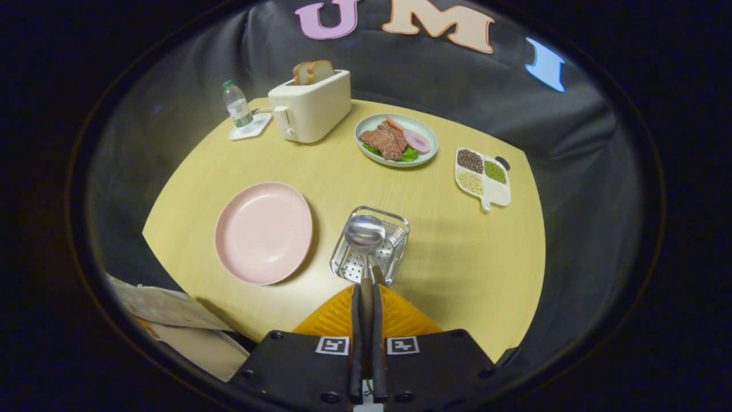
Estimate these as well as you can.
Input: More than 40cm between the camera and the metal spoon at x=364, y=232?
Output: No.
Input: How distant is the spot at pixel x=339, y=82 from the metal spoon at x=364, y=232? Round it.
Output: 41cm.
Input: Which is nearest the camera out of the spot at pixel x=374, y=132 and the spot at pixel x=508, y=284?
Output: The spot at pixel x=508, y=284.
